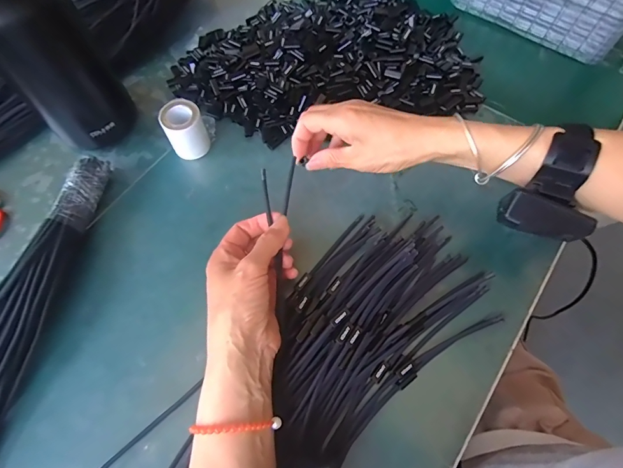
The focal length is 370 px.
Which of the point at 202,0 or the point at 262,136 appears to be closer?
the point at 262,136

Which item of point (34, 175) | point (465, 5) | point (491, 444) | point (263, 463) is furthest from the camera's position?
point (465, 5)

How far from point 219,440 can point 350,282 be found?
164mm

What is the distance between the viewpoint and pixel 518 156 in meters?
0.315

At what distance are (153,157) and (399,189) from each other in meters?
0.281

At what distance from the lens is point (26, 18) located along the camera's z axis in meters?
0.318

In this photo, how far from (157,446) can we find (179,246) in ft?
0.599

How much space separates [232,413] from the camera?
25.3cm

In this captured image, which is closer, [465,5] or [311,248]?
[311,248]

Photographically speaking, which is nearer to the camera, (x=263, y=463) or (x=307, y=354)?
(x=263, y=463)

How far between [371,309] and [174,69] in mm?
397

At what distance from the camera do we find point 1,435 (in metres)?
0.310

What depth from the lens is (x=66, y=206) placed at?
0.367 meters

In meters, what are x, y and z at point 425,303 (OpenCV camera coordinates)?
(0.111, 0.068, 0.363)

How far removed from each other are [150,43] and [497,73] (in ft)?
1.629

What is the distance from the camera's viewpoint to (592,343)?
3.421ft

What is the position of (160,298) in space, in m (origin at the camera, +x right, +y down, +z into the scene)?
(-0.148, 0.063, 0.366)

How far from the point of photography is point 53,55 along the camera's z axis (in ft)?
1.144

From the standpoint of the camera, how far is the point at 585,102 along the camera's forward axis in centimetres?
50.3

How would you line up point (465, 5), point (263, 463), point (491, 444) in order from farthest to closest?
point (465, 5)
point (491, 444)
point (263, 463)

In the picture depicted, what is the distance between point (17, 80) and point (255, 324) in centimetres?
32.3

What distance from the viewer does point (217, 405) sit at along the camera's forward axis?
25.5cm

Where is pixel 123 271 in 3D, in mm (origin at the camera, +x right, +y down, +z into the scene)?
(-188, 37, 374)
